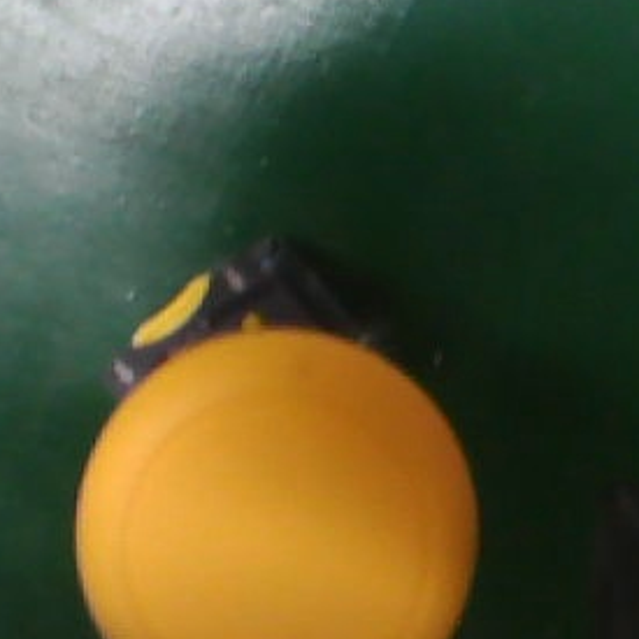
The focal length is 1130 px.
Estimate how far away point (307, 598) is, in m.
0.10
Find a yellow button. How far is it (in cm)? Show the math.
Position in the image: (277, 526)
Edge pixels: (77, 534), (477, 534)
Apparent span = 477 - 77 = 400 px
Physical span: about 3.9 cm
Depth = focal length * physical span / apparent span = 1130 * 3.9 / 400 = 11.0 cm
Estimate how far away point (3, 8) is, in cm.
17.3
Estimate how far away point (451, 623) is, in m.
0.11
